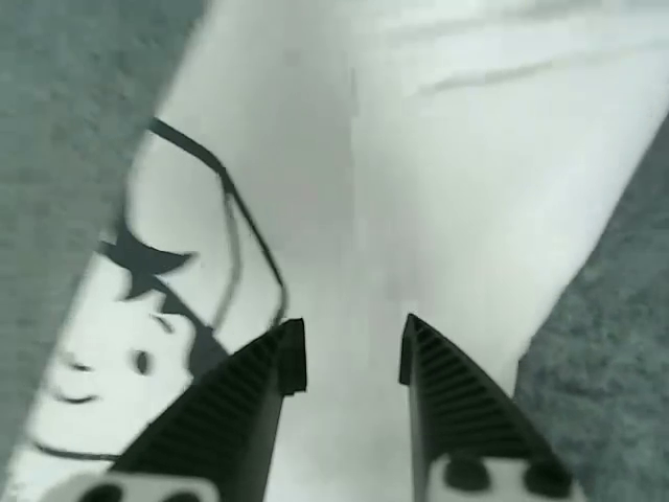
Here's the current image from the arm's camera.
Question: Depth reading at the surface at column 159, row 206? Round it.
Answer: 18 cm

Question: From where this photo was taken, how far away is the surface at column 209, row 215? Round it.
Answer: 17 cm

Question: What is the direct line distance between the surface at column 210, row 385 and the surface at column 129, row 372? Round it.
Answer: 10 cm

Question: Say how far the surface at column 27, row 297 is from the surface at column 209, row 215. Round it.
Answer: 9 cm

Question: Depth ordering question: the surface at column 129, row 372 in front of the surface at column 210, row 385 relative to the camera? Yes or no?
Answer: no

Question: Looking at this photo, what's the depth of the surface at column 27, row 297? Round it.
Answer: 19 cm

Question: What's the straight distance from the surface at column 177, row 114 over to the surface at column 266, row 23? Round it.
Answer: 5 cm

